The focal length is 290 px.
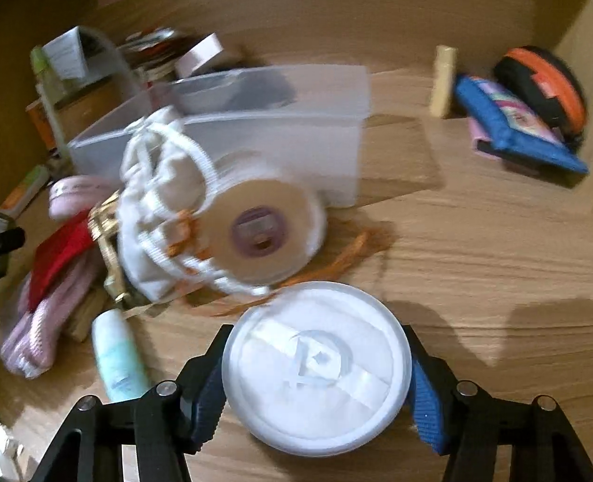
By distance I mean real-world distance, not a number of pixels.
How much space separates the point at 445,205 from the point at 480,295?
0.08 m

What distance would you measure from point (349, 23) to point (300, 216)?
13.43 inches

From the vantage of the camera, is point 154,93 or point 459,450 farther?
point 154,93

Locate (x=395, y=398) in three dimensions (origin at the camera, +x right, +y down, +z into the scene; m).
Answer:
(0.030, 0.048, 0.076)

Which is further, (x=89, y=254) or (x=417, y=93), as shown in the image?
(x=417, y=93)

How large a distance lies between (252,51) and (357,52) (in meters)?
0.15

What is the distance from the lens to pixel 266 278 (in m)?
0.16

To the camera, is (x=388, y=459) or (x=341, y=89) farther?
(x=341, y=89)

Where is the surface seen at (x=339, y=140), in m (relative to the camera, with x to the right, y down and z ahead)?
(0.025, -0.061, 0.168)

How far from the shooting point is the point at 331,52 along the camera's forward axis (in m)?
0.35

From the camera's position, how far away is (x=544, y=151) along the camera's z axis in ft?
0.62

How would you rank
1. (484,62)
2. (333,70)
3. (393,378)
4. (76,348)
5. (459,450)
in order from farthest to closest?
(484,62) → (333,70) → (76,348) → (393,378) → (459,450)

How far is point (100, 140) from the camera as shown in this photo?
187 millimetres

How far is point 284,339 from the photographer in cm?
9.5

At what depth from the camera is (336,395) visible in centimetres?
8.0

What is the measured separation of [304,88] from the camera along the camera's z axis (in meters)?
0.29

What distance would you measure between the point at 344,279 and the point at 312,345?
0.07 m

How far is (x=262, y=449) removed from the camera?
3.90 inches

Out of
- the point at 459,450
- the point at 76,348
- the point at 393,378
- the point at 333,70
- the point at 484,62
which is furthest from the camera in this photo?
the point at 484,62

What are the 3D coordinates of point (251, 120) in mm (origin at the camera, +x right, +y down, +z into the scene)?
(-28, -74, 167)

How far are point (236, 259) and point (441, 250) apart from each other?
4.90 inches

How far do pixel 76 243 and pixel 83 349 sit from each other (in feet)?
0.22

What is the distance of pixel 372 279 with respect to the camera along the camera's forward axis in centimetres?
16.0
